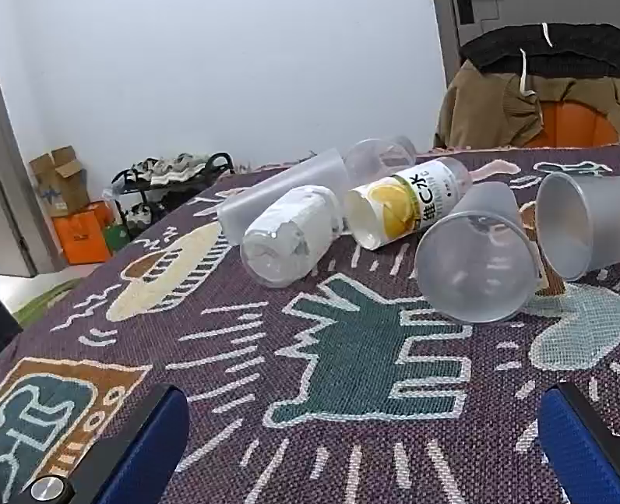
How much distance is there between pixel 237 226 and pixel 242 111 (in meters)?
1.69

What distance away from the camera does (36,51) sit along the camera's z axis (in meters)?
2.29

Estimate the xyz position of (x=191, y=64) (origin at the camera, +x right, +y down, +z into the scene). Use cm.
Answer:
(-56.1, -86.2, 206.0)

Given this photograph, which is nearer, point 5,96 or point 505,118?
point 505,118

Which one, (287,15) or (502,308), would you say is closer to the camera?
(502,308)

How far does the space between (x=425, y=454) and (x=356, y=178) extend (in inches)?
13.06

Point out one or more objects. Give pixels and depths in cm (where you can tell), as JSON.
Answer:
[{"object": "patterned purple cloth", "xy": [432, 424], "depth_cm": 26.0}, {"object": "brown jacket", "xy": [556, 88], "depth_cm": 101.6}, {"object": "long frosted cup", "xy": [276, 185]}, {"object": "white-wrapped clear cup", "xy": [289, 234]}, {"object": "yellow-labelled bottle", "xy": [404, 202], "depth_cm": 44.6}]

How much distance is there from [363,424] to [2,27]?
3.16 metres

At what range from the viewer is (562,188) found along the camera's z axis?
334mm

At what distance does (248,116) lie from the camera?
6.897 feet

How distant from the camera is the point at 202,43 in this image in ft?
6.54

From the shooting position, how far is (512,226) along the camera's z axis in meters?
0.29

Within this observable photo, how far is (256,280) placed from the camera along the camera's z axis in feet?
1.54

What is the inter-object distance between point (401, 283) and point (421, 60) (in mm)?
1583

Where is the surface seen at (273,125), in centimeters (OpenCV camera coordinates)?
(-16.7, -56.1, 208.9)

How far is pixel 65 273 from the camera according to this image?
8.969ft

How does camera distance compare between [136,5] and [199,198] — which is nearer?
[199,198]

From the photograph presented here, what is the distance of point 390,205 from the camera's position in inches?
17.38
